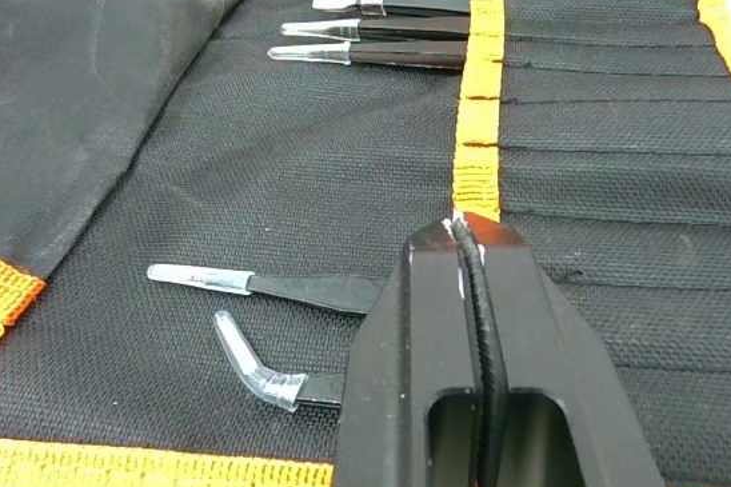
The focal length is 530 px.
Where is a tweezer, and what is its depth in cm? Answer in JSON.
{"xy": [399, 28], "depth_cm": 15.8}
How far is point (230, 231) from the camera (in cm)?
11.6
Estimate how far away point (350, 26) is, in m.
0.161
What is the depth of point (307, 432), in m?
0.089
